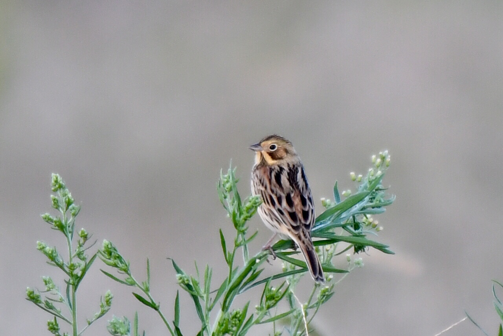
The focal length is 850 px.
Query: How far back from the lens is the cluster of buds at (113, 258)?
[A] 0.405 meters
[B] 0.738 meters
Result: B
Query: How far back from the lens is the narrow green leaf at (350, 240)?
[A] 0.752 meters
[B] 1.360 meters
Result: A
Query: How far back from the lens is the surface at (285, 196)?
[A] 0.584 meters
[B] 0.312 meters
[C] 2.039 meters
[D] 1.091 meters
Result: D
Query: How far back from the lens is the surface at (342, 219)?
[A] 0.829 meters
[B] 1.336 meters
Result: A
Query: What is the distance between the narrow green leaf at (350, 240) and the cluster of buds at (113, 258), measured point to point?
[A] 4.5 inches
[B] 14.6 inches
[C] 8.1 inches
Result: C
